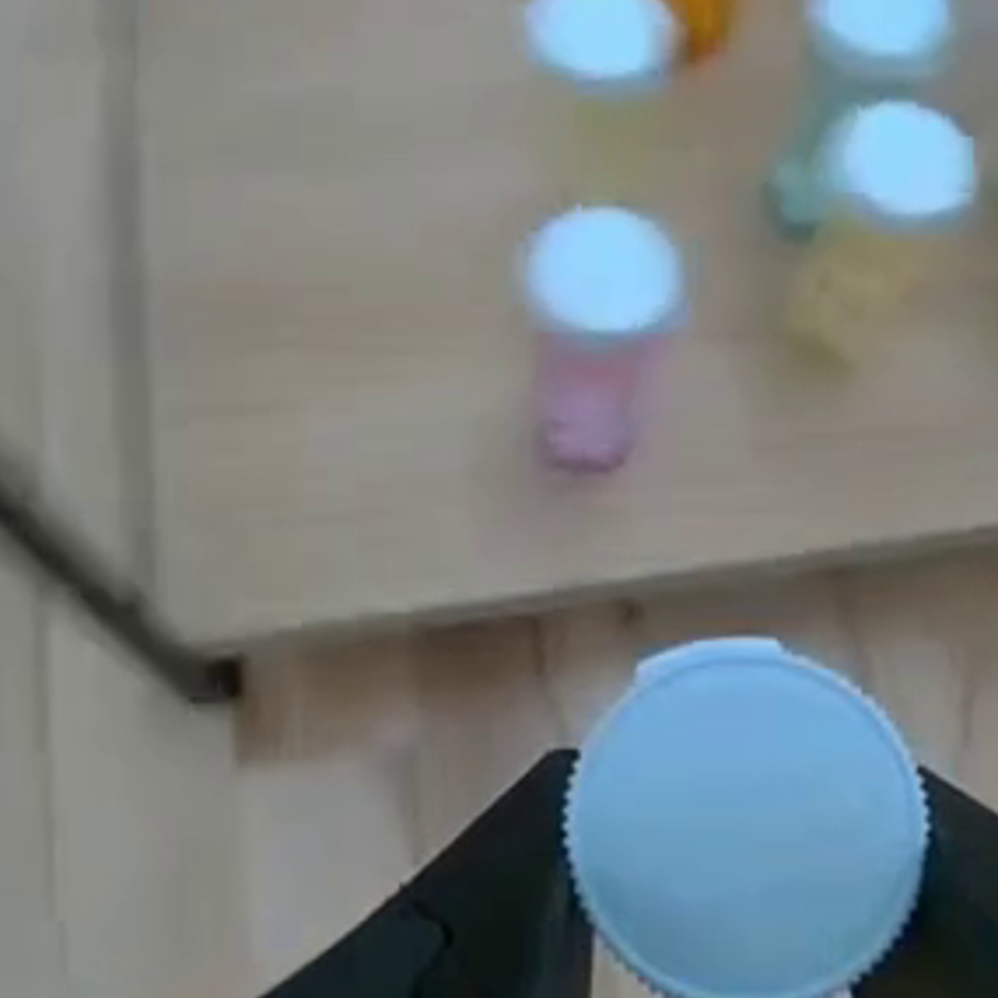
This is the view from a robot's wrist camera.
### After spinning the image half a turn, is the wide white cap located at 747,821 on the right-hand side?
A. no
B. yes
A.

### In an unaltered print of this photo, which half, right or left, should you tell a friend to check for the wide white cap located at 747,821?
A. left
B. right
B.

